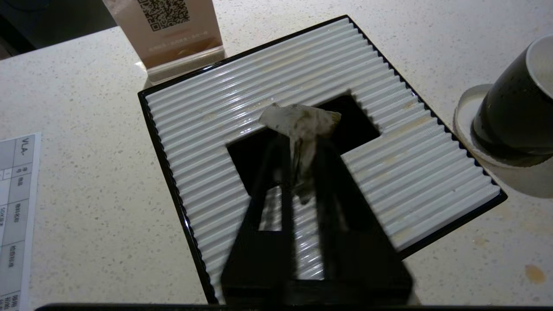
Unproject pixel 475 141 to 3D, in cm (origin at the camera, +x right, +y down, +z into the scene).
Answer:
(21.7, -1.9, 30.1)

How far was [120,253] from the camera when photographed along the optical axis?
0.26 metres

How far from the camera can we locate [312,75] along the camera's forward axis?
0.15m

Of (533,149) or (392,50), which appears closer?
(533,149)

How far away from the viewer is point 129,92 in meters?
0.34

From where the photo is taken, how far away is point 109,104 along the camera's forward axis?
329 millimetres

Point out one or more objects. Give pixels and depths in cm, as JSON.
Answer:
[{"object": "black tissue box", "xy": [388, 172], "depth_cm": 12.7}, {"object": "tea bag", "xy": [300, 125], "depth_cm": 11.0}]

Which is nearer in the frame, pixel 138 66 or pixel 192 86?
pixel 192 86

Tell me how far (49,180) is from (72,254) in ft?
0.28

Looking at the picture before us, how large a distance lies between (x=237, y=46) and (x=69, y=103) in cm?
21.3

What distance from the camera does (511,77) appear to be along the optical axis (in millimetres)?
238

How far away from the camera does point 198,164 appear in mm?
129

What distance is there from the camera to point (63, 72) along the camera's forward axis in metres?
0.35

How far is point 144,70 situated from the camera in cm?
35.1

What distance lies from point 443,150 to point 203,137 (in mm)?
114

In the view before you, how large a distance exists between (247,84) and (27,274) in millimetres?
277

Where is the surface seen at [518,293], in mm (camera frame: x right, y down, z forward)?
(212, 117, 242)
